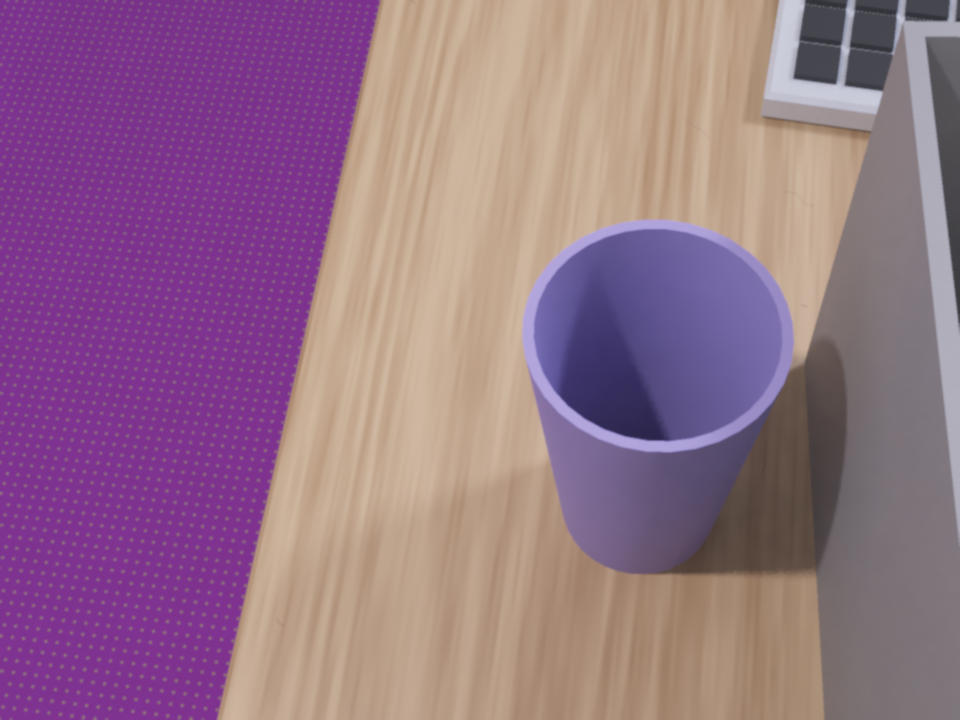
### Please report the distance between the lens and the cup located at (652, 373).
Around 46.8cm.

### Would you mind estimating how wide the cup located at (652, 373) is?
Around 6.9cm.

